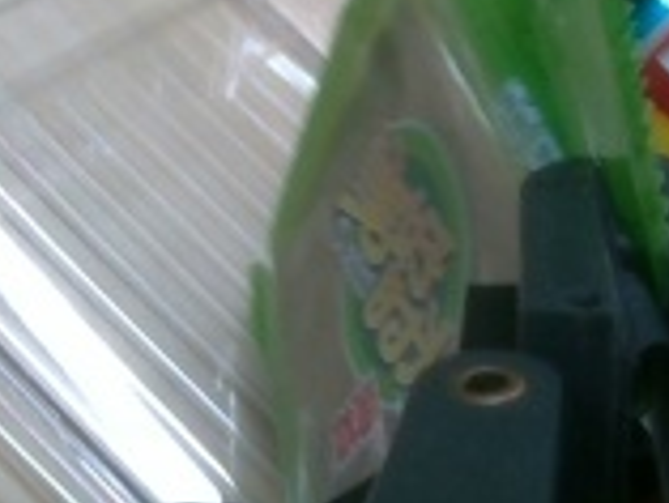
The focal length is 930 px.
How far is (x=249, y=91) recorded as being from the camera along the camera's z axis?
0.30 m

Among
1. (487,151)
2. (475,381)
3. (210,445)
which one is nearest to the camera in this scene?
(475,381)

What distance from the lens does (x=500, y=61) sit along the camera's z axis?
0.376 ft

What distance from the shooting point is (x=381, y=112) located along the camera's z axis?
0.16m

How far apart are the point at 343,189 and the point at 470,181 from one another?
0.176 feet

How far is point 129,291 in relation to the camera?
0.884 ft

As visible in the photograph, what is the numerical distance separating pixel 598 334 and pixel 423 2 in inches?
3.04

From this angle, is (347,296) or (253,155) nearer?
(347,296)

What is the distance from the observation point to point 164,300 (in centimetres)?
27.0

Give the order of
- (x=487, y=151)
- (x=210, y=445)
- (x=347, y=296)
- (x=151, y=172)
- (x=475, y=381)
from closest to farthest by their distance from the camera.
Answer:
1. (x=475, y=381)
2. (x=487, y=151)
3. (x=347, y=296)
4. (x=210, y=445)
5. (x=151, y=172)

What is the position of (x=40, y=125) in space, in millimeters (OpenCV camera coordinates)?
(-82, -37, 286)

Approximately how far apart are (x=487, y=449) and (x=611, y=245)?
0.108 feet

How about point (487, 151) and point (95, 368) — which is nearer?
point (487, 151)

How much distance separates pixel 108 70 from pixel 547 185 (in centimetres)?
22.7

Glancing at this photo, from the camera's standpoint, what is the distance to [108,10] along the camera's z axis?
30.8 cm

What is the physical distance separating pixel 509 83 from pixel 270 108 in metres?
0.20

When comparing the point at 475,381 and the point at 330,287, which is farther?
the point at 330,287

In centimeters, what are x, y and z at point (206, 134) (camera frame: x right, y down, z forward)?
(-3.7, -3.6, 29.6)

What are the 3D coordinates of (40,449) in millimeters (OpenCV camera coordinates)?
(-68, 47, 246)

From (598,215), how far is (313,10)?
252 millimetres

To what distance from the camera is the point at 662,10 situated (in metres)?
0.13

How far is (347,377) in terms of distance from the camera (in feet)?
0.58

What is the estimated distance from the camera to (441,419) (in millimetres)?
65
